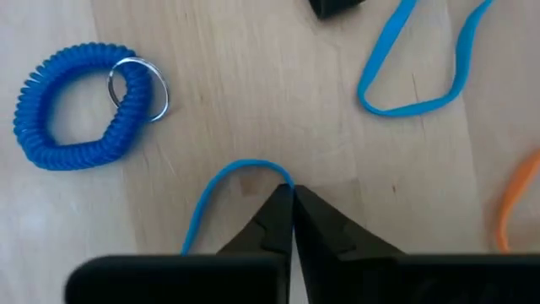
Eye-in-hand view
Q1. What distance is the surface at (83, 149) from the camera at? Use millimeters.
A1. Depth: 99 millimeters.

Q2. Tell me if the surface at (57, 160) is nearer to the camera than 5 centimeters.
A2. No

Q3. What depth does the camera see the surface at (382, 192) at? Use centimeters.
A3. Close to 10.5 centimeters.

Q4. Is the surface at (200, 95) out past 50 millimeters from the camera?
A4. Yes

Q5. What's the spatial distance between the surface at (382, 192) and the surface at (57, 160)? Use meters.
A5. They're about 0.121 meters apart.

